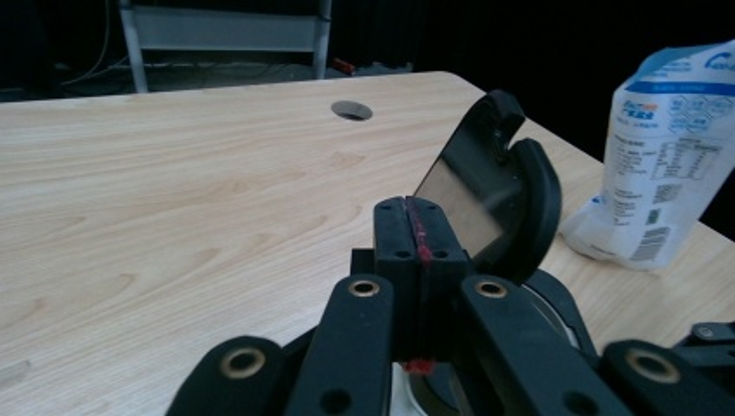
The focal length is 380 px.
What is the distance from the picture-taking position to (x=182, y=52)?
1.44 meters

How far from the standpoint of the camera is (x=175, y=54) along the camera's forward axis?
144.1 cm

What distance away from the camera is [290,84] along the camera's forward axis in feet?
1.52

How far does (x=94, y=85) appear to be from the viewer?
1.43 m

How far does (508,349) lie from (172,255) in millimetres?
235

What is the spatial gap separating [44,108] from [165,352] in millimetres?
277

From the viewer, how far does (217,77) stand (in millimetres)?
1596

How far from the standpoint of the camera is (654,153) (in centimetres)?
25.1

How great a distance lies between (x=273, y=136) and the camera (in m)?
0.37

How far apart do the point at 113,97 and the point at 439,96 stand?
39.2cm

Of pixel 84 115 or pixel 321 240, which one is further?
pixel 84 115

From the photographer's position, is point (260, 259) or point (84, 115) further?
point (84, 115)

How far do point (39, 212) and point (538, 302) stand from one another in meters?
0.30

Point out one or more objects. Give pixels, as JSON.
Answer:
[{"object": "raised lid", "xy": [484, 186]}]

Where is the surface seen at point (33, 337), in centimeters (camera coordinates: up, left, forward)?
(-6.5, 16.7, 18.7)

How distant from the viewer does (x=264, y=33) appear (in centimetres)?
148.6

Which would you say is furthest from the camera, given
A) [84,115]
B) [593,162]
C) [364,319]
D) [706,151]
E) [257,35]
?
[257,35]

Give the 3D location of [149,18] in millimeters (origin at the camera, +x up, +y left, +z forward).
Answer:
(658, 751, 1291)
